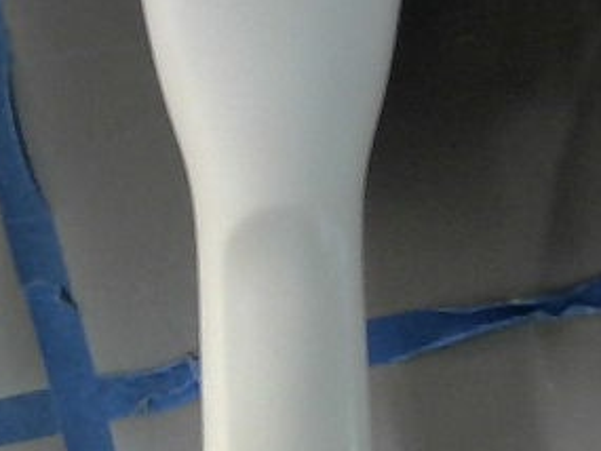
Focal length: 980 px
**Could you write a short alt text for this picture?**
A smooth, pale object stands out against a grey surface marked with strips of blue tape.

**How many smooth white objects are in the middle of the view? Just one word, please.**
One

**How much greater is the camera distance to the spot at (x=163, y=260) than to the point near (x=279, y=323) in cm?**
5.9cm.

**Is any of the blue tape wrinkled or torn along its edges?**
Yes, some of the blue tape looks wrinkled and ragged along its edges.

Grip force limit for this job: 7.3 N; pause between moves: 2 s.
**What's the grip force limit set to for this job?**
The grip force limit is set to 7.3 N.

